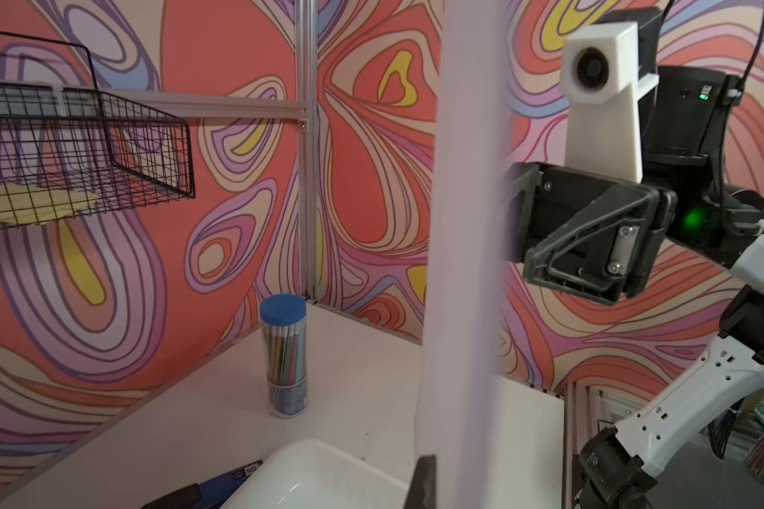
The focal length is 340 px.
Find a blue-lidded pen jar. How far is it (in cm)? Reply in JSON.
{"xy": [281, 308], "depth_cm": 53.7}
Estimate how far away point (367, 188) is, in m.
0.816
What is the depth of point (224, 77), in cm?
61.2
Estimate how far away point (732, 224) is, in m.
0.277
